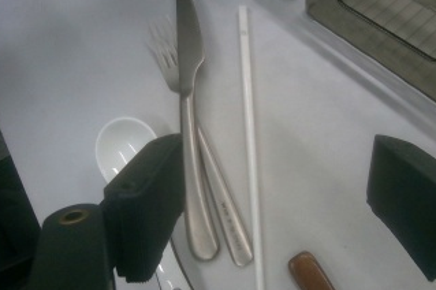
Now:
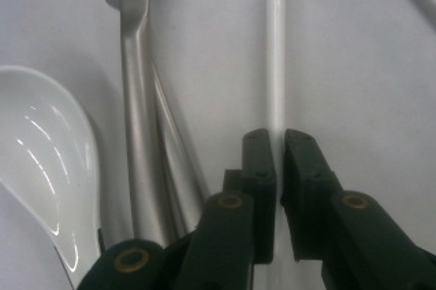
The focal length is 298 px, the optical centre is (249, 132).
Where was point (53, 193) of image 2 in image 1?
hidden
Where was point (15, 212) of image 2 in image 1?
hidden
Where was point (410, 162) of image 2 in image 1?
[356, 155]
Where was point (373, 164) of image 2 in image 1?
[332, 159]
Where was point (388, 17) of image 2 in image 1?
[328, 78]
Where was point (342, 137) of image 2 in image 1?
[310, 145]
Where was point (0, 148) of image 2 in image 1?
[112, 163]
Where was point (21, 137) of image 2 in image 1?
[123, 157]
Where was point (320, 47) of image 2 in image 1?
[291, 98]
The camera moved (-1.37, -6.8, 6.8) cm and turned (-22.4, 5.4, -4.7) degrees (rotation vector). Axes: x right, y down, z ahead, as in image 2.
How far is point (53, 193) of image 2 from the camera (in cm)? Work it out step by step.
Match in image 1: hidden, so can't triangulate
Depth by eye ≈ 11.4 cm
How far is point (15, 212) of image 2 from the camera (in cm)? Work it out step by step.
Match in image 1: hidden, so can't triangulate
Depth by eye ≈ 12.5 cm
